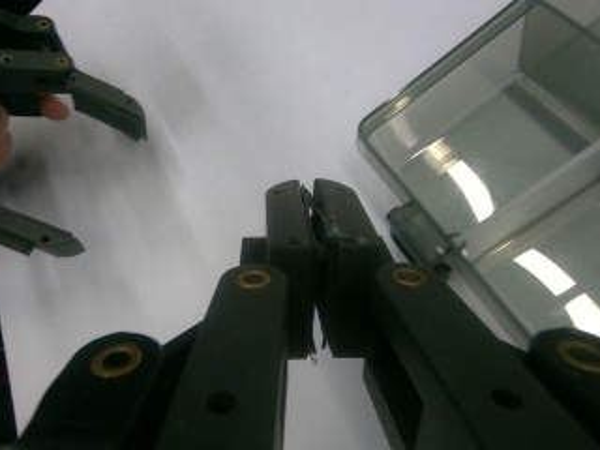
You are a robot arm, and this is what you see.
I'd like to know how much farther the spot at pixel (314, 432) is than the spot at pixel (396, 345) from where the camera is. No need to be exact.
3 inches.
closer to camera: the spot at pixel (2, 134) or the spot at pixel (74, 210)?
The spot at pixel (2, 134).
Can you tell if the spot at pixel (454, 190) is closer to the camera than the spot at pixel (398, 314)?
No.
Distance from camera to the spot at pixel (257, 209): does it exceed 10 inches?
No.
